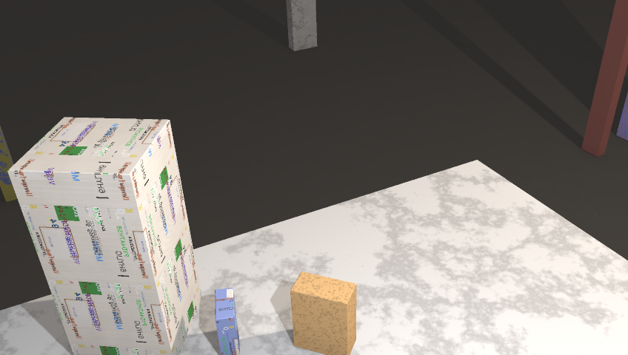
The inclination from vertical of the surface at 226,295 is 90 deg.
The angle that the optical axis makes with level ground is 32 deg.
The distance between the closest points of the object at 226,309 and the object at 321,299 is 6 cm.
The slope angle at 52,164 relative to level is 0 deg.
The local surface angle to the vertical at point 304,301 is 0 deg.
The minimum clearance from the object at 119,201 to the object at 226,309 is 3 cm.
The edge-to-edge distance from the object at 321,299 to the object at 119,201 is 12 cm.
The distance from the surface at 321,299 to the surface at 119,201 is 20 cm.
